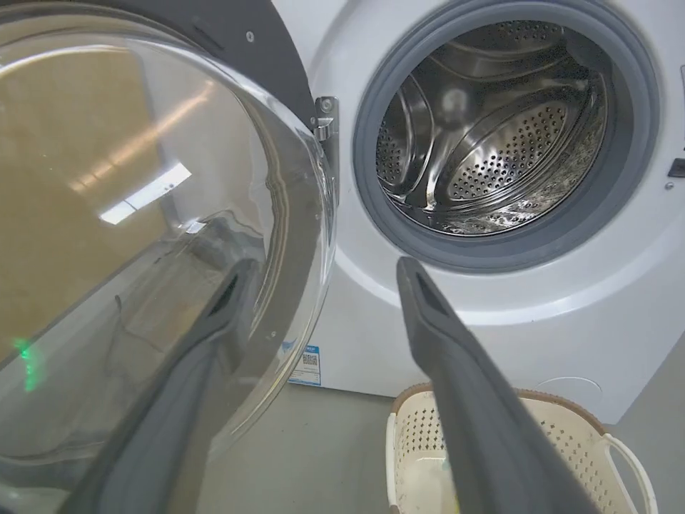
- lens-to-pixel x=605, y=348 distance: 51.0 cm
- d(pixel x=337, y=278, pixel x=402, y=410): 21.3 cm
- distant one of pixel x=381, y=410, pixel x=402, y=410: pixel x=381, y=410
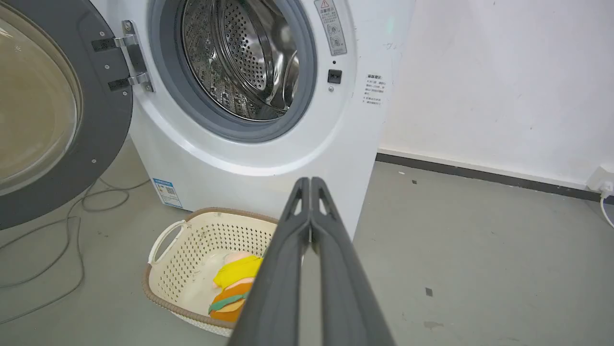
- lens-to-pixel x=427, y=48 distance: 74.3 cm
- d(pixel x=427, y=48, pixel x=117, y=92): 85.5 cm
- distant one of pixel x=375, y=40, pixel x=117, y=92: pixel x=117, y=92
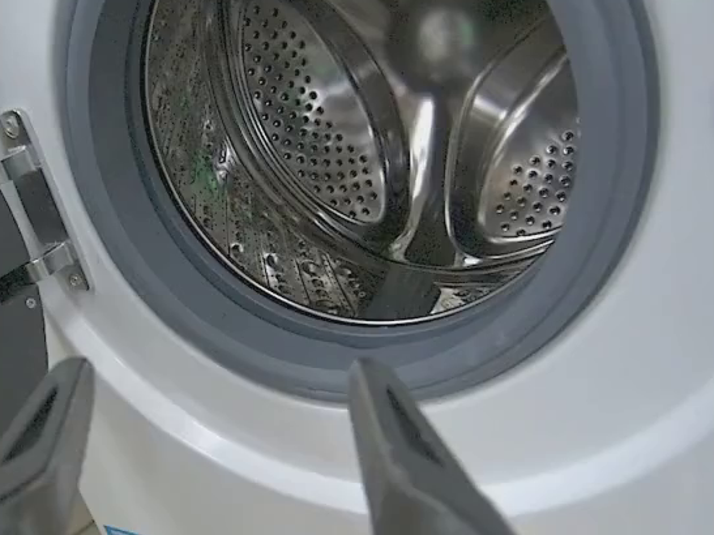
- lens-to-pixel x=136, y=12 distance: 39.2 cm
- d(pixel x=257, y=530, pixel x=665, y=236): 35.4 cm
